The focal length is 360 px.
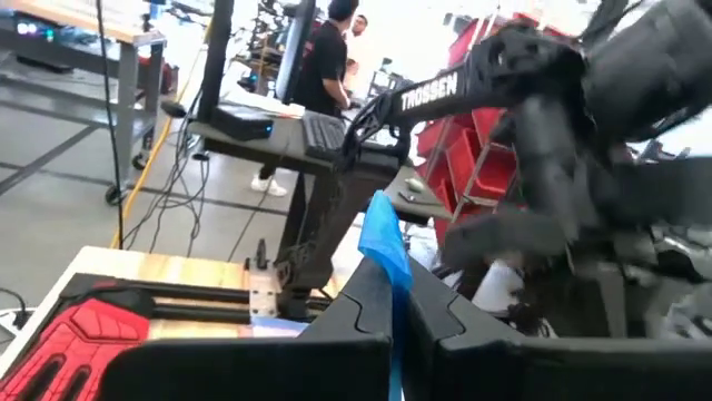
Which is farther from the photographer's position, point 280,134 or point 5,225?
point 5,225

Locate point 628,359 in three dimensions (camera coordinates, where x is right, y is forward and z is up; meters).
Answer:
(0.027, 0.035, -0.015)

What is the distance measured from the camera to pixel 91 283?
59.8 centimetres

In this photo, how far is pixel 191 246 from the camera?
2087 mm

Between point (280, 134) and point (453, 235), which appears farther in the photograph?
point (280, 134)

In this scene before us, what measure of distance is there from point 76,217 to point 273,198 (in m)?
1.30

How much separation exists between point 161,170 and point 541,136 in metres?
2.96

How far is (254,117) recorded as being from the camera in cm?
92.8

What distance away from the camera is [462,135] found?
2.29 meters

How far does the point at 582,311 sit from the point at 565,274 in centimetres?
2.4

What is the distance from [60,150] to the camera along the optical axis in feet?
8.73

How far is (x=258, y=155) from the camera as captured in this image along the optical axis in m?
0.94

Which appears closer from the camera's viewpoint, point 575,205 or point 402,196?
point 575,205

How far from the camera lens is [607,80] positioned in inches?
9.01

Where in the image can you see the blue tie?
(384, 236)

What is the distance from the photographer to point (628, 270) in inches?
8.51

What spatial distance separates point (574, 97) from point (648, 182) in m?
0.08

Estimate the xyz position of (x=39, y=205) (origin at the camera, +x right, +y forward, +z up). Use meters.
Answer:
(-1.839, 2.051, -0.009)
